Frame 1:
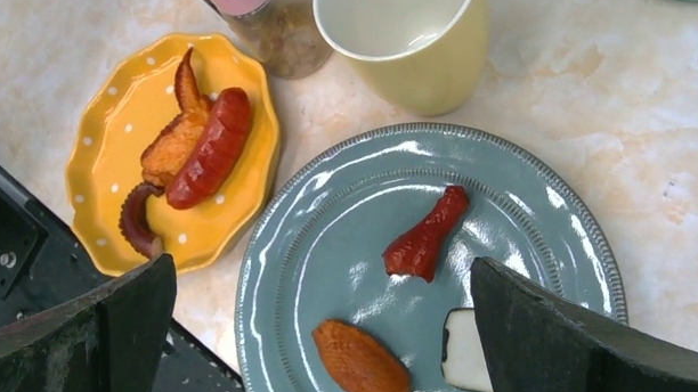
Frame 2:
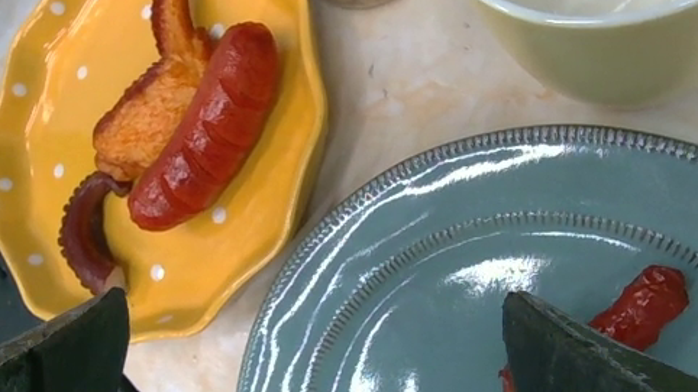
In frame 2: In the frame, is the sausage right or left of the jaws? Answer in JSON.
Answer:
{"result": "left"}
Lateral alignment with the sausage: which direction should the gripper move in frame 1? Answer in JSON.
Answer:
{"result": "left"}
